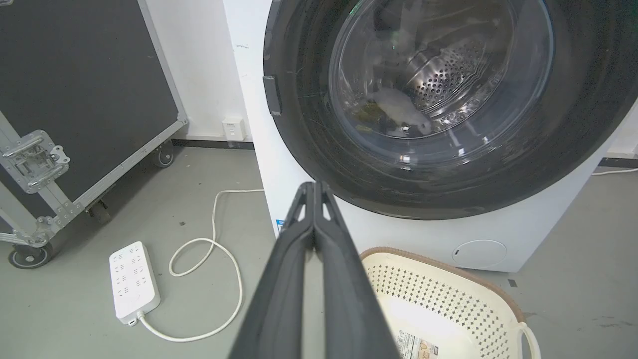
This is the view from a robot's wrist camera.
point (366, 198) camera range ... 46.5 centimeters.
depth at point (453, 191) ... 41.1 centimeters.
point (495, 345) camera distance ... 42.4 centimeters.
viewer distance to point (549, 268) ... 61.3 centimeters.
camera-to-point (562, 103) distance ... 30.7 centimeters.
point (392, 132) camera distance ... 45.0 centimeters.
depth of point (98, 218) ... 83.8 centimeters.
